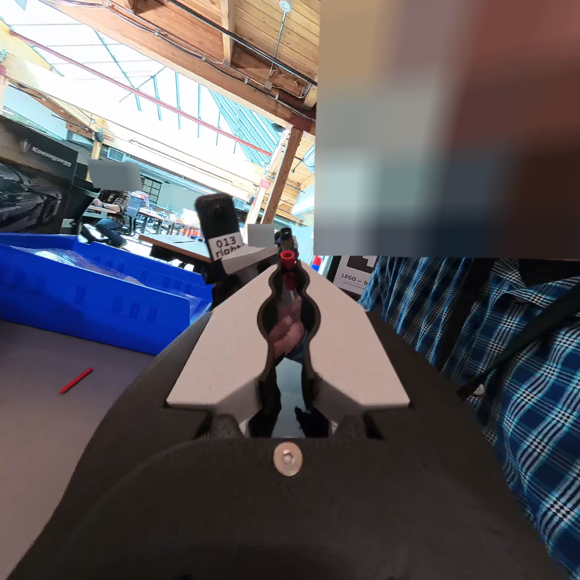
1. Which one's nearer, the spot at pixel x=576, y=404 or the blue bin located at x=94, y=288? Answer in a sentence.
That's the spot at pixel x=576, y=404.
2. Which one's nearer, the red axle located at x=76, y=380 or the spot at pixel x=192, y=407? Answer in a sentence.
That's the spot at pixel x=192, y=407.
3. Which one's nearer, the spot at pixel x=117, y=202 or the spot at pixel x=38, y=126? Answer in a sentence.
That's the spot at pixel x=117, y=202.
